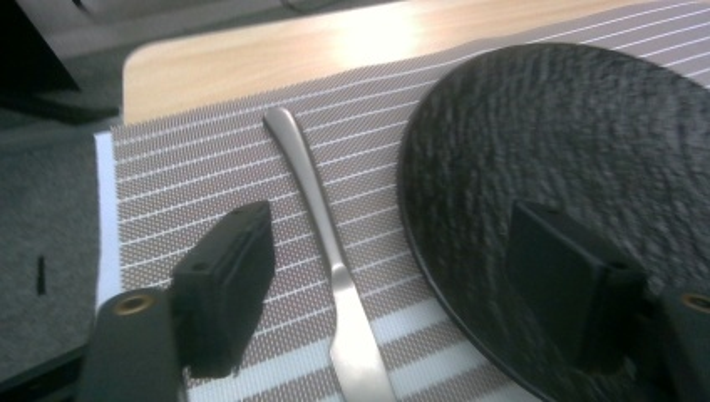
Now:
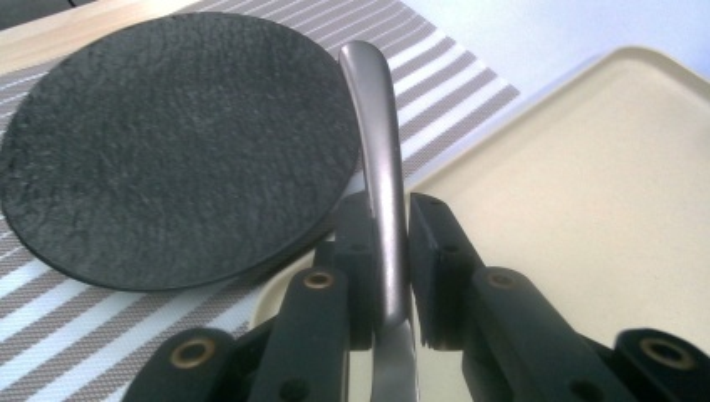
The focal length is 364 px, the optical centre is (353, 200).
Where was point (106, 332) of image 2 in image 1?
out of view
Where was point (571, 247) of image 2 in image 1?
out of view
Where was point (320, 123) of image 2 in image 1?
out of view
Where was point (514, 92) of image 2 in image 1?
out of view
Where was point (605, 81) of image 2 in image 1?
out of view
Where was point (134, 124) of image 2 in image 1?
[518, 167]
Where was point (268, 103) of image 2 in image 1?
[690, 184]
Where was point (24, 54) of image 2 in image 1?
[351, 43]
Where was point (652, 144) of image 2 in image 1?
out of view
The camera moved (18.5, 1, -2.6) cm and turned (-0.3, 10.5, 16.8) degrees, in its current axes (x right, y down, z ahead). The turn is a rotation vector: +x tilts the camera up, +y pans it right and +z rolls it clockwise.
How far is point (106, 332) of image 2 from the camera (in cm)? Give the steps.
Match in image 1: out of view, so can't triangulate
Depth ~ 18.4 cm
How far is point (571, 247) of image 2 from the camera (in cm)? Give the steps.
Match in image 1: out of view, so can't triangulate
Depth ~ 22.3 cm
